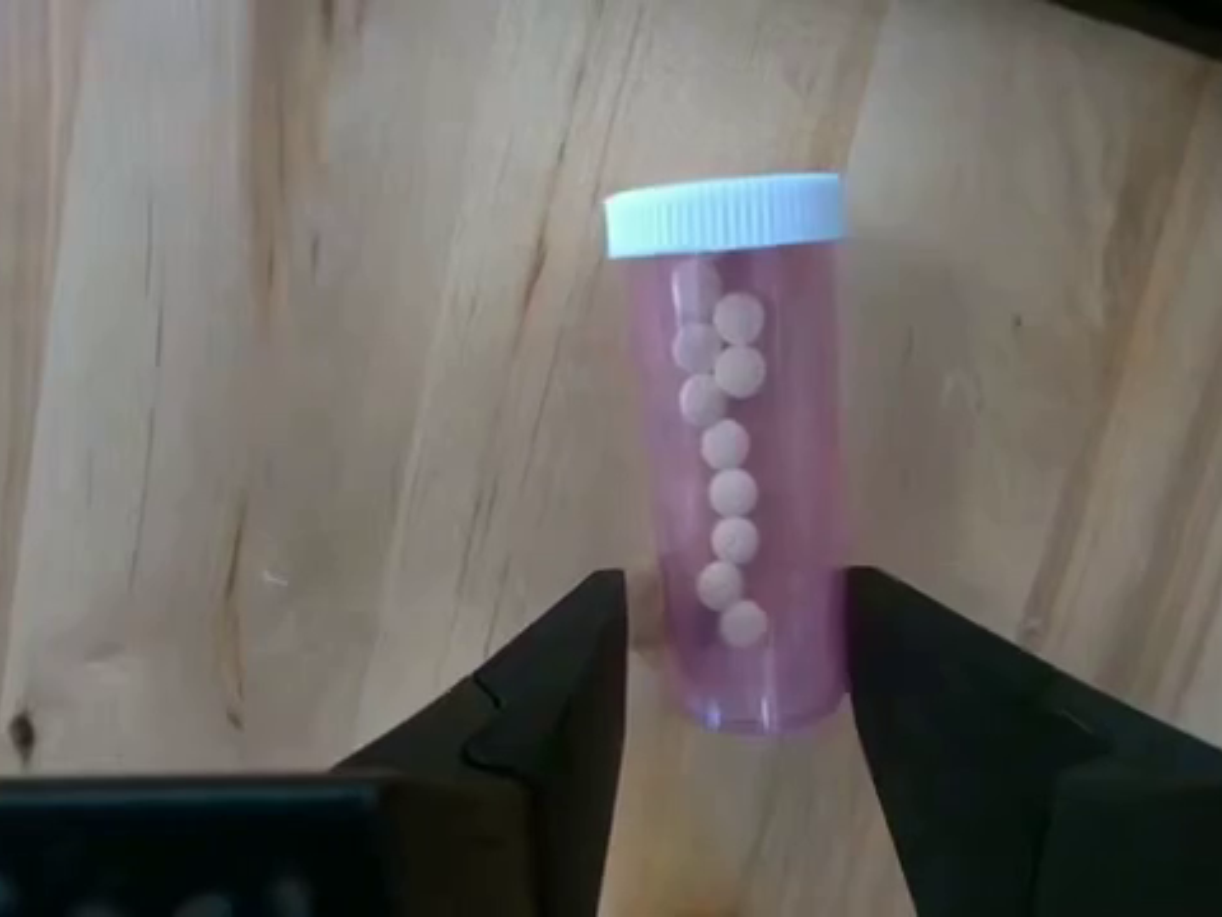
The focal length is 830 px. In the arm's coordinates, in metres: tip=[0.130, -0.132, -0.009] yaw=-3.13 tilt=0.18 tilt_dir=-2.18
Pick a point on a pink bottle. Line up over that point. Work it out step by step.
Pink bottle: pixel (747, 485)
Going straight down, the gripper lands at: (748, 598)
Error right in the picture ≈ -0.003 m
Error up in the picture ≈ 0.018 m
Picture right, in the arm's axes = (cos(yaw), sin(yaw)) = (cos(-3.13), sin(-3.13)) = (-1.000, -0.012)
Picture up, in the arm's axes = (-sin(yaw), cos(yaw)) = (0.012, -1.000)
Move = error right × picture right + error up × picture up = -0.003 × (-1.000, -0.012) + 0.018 × (0.012, -1.000) = (0.003, -0.018) m
Goal = tip + move = (0.130, -0.132) + (0.003, -0.018) = (0.133, -0.150) m
Length of the move = √(0.003² + (-0.018)²) = 0.018 m
Already lined up (within 0.02 m)? 0.018 < 0.02, so yes
